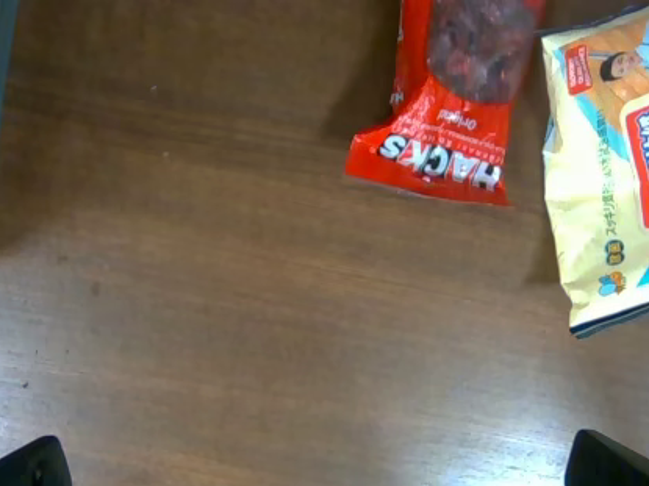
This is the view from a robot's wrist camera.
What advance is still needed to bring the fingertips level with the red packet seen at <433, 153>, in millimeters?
Approximately 275 millimeters
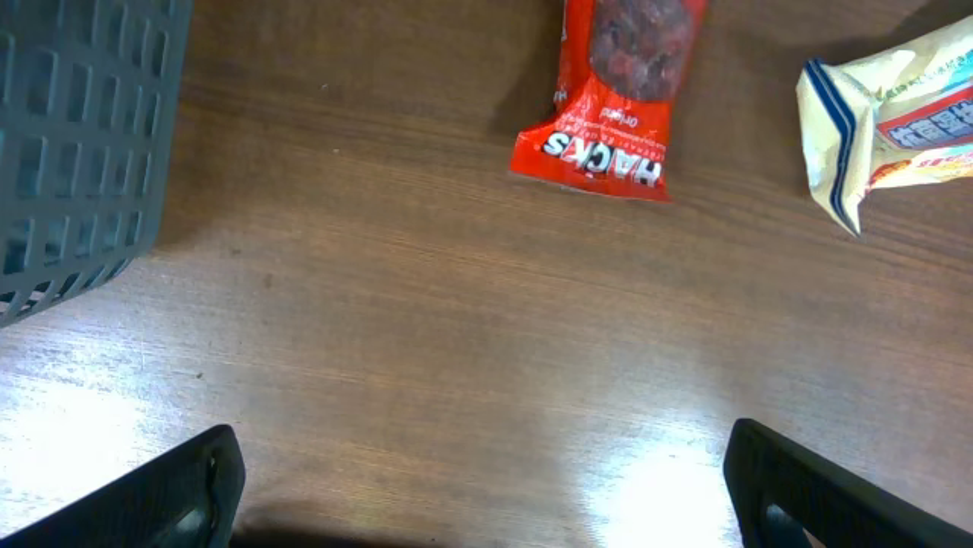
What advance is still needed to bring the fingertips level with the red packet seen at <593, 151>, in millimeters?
Approximately 275 millimeters
